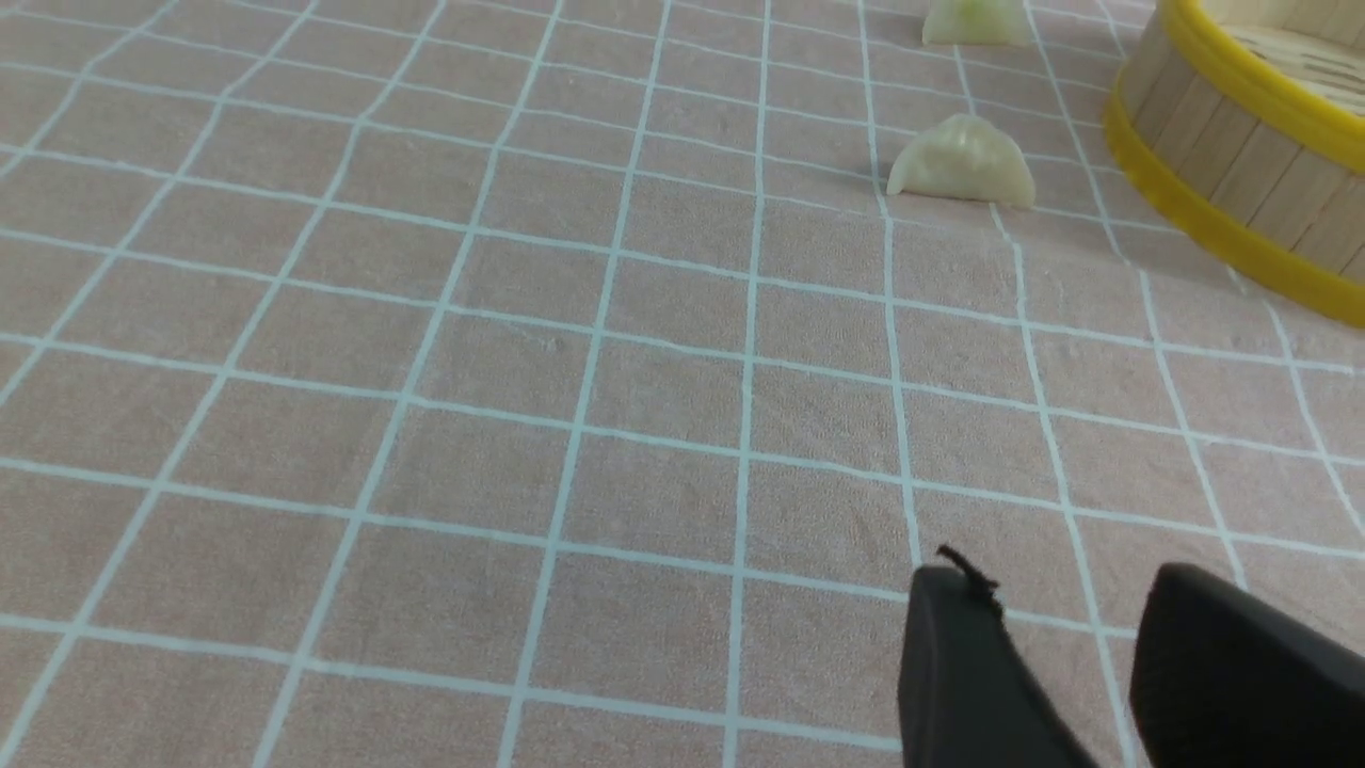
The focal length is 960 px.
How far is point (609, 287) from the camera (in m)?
0.312
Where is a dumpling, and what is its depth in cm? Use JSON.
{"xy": [960, 161], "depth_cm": 38.6}
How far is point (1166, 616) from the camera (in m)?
0.107
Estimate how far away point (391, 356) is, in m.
0.277
